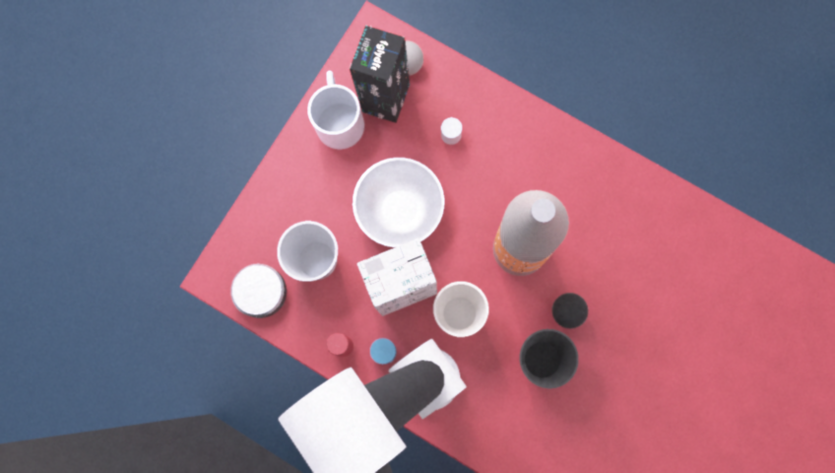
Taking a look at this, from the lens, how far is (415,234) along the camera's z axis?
1.342 m

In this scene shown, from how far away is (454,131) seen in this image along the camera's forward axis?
4.416 ft

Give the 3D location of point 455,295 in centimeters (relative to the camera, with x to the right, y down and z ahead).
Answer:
(6.0, 9.3, 131.8)

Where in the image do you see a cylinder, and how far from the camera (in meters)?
[340,345], 1.253 meters

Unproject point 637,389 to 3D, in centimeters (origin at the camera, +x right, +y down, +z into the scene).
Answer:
(34.7, 24.1, 130.7)

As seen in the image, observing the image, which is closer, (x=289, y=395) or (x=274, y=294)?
(x=274, y=294)

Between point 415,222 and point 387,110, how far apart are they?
0.186 metres

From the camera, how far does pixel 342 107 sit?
139.6 cm

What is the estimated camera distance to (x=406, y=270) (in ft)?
3.883

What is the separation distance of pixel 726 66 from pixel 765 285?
1.065 metres

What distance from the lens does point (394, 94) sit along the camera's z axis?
50.26 inches

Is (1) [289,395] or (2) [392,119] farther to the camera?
(1) [289,395]

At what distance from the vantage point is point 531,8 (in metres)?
2.257

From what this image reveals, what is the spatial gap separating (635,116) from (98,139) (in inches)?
56.44

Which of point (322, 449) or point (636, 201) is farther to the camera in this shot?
point (636, 201)

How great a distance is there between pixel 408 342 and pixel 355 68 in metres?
0.438

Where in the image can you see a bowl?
(398, 202)

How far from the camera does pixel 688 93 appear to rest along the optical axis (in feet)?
7.230

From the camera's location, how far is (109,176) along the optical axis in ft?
7.242
